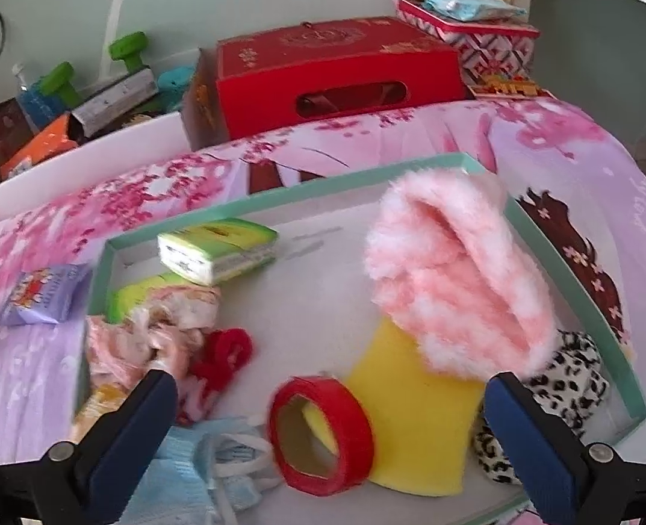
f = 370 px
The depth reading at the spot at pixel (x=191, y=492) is 13.9 centimeters.
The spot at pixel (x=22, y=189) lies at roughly 35.9 centimeters from the camera.
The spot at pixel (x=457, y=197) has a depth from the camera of 14.1 centimeters.
